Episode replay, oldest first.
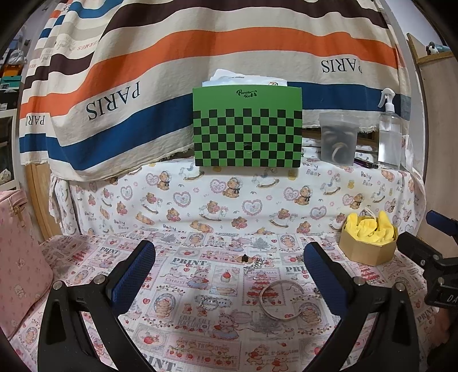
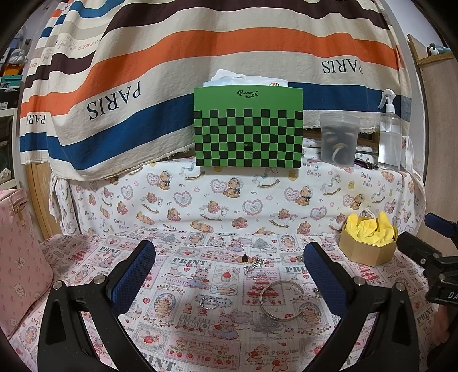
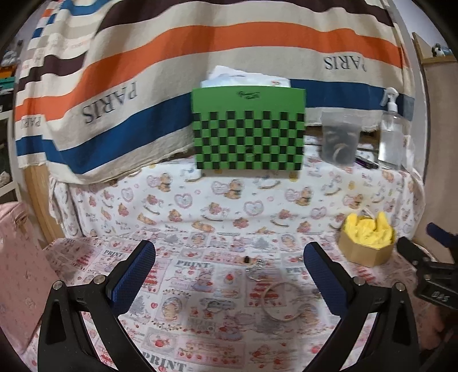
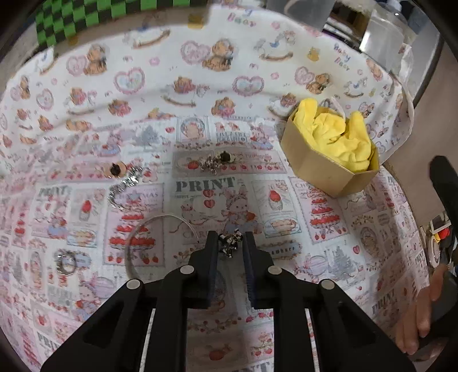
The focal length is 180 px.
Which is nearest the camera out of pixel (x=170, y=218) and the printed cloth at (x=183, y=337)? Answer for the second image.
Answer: Of the printed cloth at (x=183, y=337) and pixel (x=170, y=218), the one nearer the lens is the printed cloth at (x=183, y=337).
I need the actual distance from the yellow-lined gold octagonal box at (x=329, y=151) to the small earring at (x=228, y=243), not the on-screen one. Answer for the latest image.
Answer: The segment joining the yellow-lined gold octagonal box at (x=329, y=151) and the small earring at (x=228, y=243) has a length of 15.7 cm.
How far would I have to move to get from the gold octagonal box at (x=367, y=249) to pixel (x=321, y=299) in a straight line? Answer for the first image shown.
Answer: Going straight from the gold octagonal box at (x=367, y=249) to pixel (x=321, y=299) covers 12.1 cm.
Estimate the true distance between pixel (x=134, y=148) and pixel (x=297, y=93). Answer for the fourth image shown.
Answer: The distance from pixel (x=134, y=148) to pixel (x=297, y=93) is 20.9 cm.
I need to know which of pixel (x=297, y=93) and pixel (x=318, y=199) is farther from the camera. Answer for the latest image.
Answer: When pixel (x=297, y=93) and pixel (x=318, y=199) are compared by camera distance, the farther is pixel (x=297, y=93).
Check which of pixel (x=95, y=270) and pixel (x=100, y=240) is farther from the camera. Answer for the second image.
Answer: Of pixel (x=95, y=270) and pixel (x=100, y=240), the one with the larger depth is pixel (x=100, y=240).
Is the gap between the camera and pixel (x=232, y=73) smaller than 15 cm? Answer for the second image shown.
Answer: No
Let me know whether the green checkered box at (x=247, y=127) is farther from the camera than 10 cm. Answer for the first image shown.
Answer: Yes
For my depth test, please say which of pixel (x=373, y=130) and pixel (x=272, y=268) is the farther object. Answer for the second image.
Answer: Of pixel (x=373, y=130) and pixel (x=272, y=268), the camera is farther from pixel (x=373, y=130).
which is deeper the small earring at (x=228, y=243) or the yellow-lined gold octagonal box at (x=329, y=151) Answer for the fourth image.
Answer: When the small earring at (x=228, y=243) and the yellow-lined gold octagonal box at (x=329, y=151) are compared by camera distance, the farther is the yellow-lined gold octagonal box.
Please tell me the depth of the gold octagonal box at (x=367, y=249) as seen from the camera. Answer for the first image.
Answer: The photo places the gold octagonal box at (x=367, y=249) at a depth of 20.5 cm.
